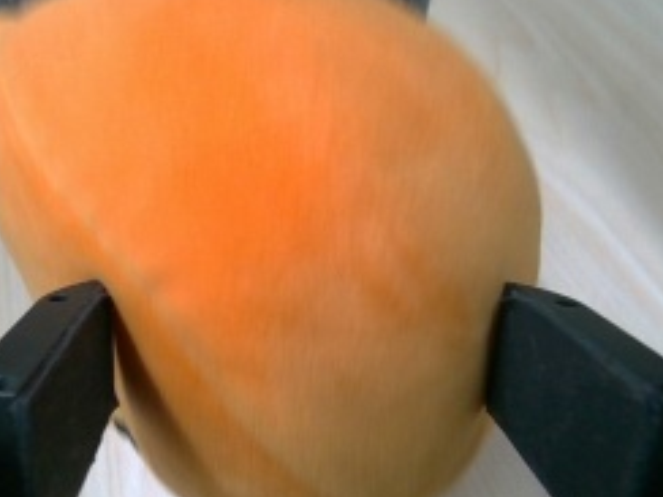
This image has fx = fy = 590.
The camera's distance to pixel [631, 207] comes out to 20.8 cm.
The camera's distance to pixel [501, 473] comes out to 16.2 cm.
Measured from the camera, pixel [501, 300] is 10.4 cm away.
From the lens, pixel [216, 308] is about 9.5 cm away.
Looking at pixel [408, 308] and pixel [196, 126], what sits nearer the lens is pixel [408, 308].
The z-distance from the camera to pixel [512, 259] is 11.4 cm.
